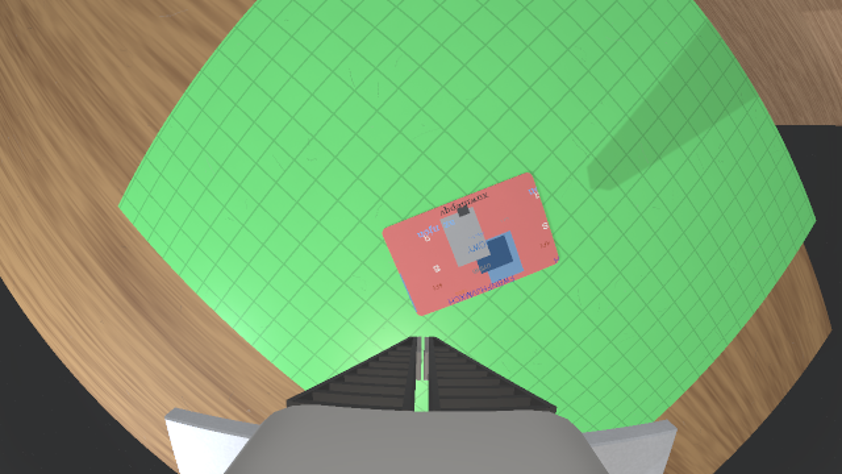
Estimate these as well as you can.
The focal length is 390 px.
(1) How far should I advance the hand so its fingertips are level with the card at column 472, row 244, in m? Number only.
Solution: 0.052
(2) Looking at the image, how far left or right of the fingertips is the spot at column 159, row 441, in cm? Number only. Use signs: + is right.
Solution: -22.6
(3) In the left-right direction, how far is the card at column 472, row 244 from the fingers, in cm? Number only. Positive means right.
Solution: +2.6
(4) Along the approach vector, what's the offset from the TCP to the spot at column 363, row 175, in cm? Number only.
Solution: 4.8
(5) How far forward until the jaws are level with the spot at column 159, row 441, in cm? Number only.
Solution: 7.7
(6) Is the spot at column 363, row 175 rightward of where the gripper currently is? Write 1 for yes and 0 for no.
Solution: 0
